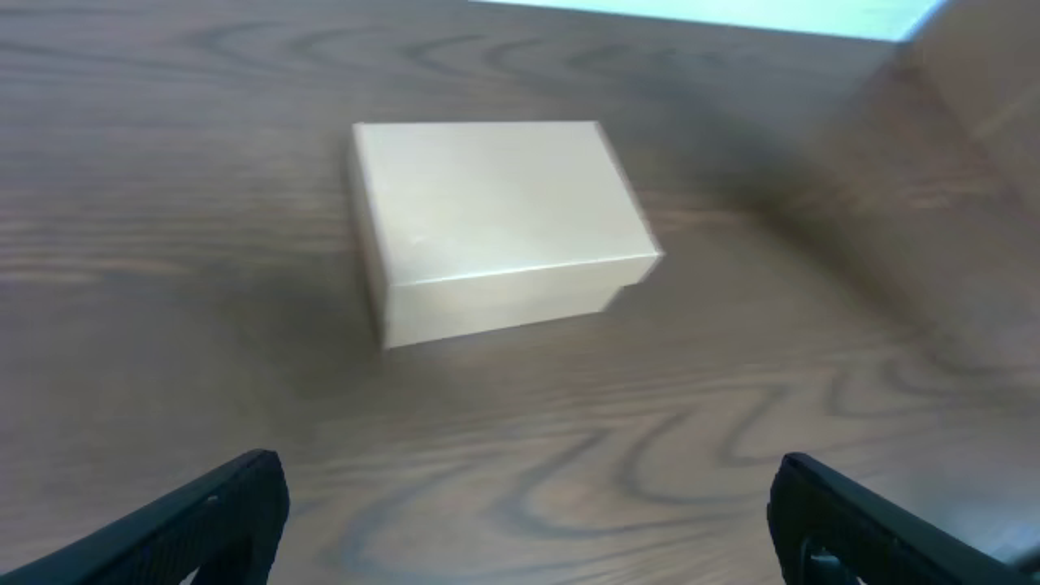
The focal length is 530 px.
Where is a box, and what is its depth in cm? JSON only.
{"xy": [507, 241], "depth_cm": 35.1}
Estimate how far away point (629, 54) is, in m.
0.68
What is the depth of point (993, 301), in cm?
64.4
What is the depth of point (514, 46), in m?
0.62
